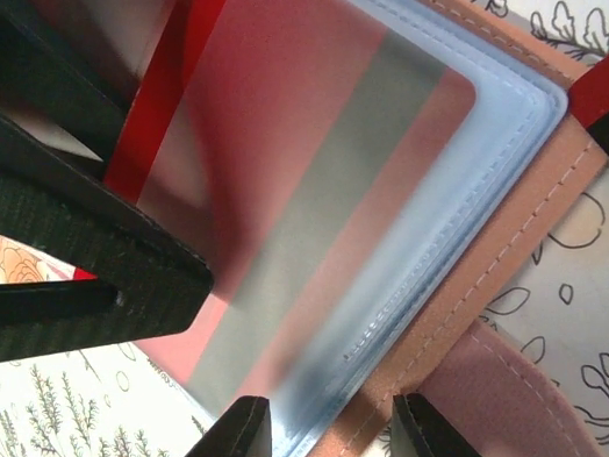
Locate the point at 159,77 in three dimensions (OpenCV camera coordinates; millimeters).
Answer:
(-28, -29, 98)

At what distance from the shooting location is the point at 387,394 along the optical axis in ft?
0.297

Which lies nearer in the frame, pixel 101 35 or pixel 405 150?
pixel 405 150

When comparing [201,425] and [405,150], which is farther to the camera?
[201,425]

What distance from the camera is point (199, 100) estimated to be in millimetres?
95

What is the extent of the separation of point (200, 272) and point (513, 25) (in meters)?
0.066

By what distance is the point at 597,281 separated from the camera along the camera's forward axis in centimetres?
7.4

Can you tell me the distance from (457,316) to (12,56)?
0.093m

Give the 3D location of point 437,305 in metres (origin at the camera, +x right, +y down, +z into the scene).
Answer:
(0.023, 0.013, 0.084)

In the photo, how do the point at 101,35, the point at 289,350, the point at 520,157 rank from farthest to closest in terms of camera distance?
the point at 101,35
the point at 289,350
the point at 520,157

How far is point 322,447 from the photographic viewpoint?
9.8cm

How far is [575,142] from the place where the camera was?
7.2 cm

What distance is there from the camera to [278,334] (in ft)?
0.317

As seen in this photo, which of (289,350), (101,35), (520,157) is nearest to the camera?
(520,157)

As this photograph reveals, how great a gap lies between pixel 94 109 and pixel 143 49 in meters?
0.022

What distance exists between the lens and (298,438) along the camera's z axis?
0.324 ft

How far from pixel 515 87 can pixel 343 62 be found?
2.7cm

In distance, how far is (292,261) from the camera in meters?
0.092

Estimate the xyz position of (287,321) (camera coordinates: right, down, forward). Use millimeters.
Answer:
(-3, 18, 95)

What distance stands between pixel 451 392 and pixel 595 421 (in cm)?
2.3

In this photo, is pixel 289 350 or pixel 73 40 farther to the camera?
pixel 73 40

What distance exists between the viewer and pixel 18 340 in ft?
0.263
